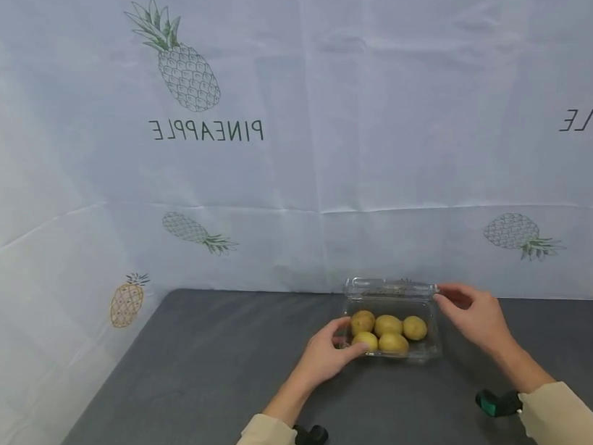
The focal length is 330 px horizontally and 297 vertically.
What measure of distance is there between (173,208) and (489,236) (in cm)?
60.0

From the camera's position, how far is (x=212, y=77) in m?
0.47

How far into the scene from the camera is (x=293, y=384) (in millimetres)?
496

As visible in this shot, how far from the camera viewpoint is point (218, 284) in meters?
0.80

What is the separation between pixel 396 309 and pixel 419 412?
0.19 metres

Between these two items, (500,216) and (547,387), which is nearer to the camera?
(547,387)

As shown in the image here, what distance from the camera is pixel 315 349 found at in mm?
536

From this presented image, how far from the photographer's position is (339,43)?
41.3 cm

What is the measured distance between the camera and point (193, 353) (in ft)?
2.19

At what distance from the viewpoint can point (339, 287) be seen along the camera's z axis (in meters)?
0.71

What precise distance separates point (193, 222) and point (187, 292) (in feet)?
0.79

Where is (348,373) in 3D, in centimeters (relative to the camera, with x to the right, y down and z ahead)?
(9.2, 29.5, 58.6)

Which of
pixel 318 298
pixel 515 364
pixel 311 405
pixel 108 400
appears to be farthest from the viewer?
pixel 318 298

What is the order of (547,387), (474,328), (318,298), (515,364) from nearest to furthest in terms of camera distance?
(547,387) < (515,364) < (474,328) < (318,298)

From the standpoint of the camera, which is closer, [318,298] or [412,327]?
[412,327]

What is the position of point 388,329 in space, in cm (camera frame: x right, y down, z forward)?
(17.6, 22.5, 62.4)

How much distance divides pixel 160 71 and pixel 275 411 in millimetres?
553

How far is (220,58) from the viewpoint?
1.495 feet

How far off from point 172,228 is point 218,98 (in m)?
0.33

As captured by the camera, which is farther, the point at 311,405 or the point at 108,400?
the point at 108,400

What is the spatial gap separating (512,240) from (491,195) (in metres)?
0.12

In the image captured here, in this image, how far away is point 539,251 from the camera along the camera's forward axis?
59.6 cm

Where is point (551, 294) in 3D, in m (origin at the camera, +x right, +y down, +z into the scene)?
(0.525, 0.166, 0.649)
